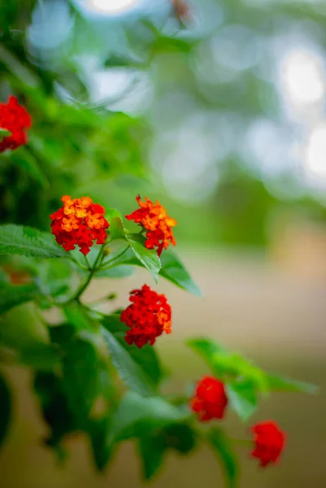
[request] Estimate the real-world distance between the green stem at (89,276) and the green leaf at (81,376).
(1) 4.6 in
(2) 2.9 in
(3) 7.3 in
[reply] (2)
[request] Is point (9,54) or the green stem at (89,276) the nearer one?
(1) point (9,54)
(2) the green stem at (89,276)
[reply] (2)
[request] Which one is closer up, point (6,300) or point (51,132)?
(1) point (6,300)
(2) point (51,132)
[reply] (1)
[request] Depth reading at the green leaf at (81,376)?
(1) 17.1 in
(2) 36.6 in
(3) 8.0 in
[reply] (1)
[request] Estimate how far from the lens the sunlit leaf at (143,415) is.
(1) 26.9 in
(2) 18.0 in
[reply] (2)
